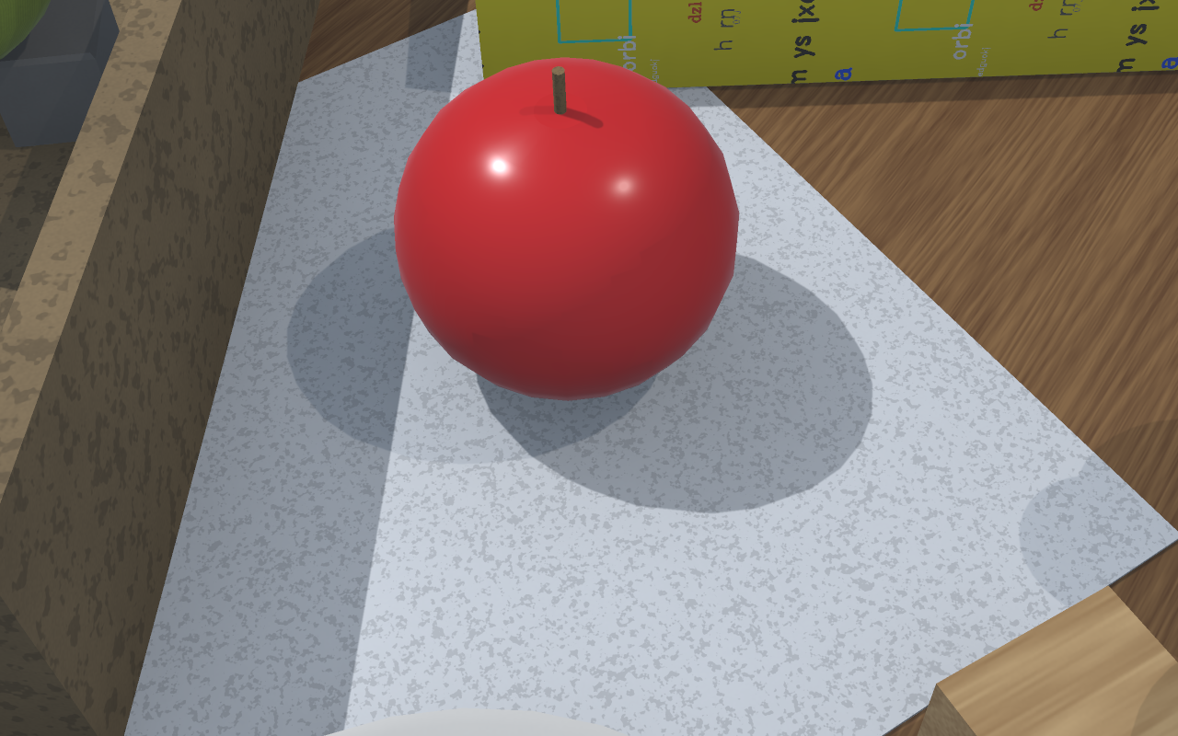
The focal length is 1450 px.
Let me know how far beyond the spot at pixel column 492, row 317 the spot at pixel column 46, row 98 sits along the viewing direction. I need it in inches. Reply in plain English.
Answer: Relative to the spot at pixel column 492, row 317, the spot at pixel column 46, row 98 is further back by 3 inches.
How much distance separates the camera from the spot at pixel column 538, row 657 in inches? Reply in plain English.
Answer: The scene depth at the spot at pixel column 538, row 657 is 11 inches.
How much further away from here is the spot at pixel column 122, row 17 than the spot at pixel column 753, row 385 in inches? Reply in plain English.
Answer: Relative to the camera, the spot at pixel column 122, row 17 is deeper than the spot at pixel column 753, row 385 by 3 inches.
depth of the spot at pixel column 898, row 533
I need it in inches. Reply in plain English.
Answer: The photo places the spot at pixel column 898, row 533 at a depth of 12 inches.
